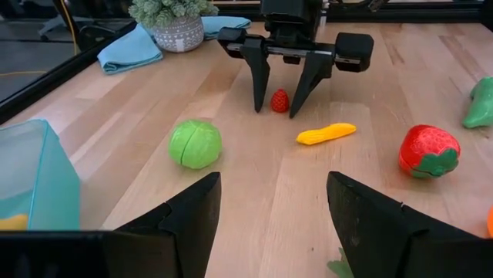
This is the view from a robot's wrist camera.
Operator: Looking from the camera, on which side of the red strawberry at pixel (430, 147) would you find the green cabbage-like ball at pixel (196, 143), left or right?
Robot: Left.
Operator: Turn this picture through a full turn: is the red strawberry at pixel (430, 147) then on the left or right of it?
Robot: Right.
